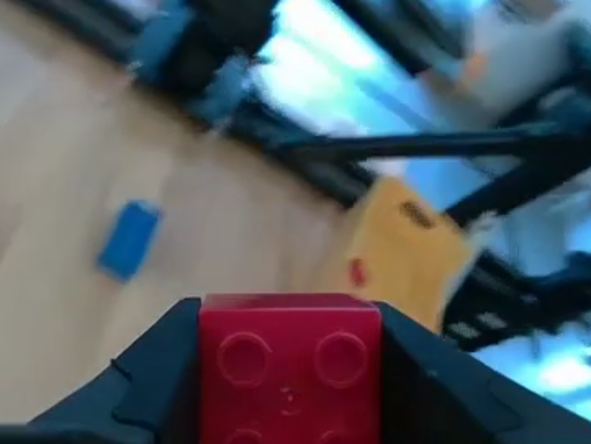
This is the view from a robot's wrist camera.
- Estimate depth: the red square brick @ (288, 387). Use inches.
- ~3.6 inches
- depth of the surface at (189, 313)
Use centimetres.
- ~9.4 centimetres
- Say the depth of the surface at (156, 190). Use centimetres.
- ~49.3 centimetres
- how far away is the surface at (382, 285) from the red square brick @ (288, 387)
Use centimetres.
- ~51.7 centimetres
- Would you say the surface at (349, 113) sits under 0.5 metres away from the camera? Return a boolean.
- False
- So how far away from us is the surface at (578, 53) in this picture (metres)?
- ~2.879 metres
